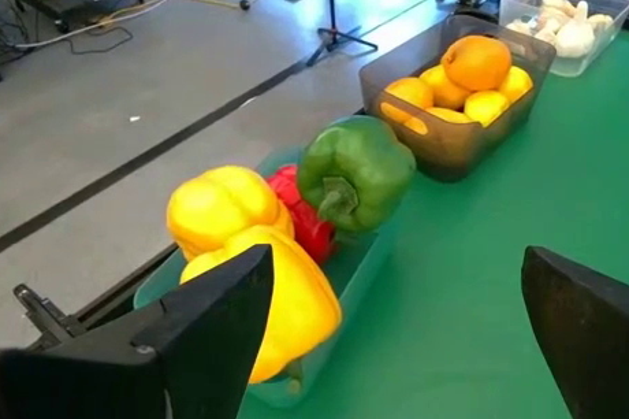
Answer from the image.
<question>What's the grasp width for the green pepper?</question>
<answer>7 centimetres</answer>
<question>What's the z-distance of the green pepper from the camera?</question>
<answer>The depth is 29 centimetres.</answer>
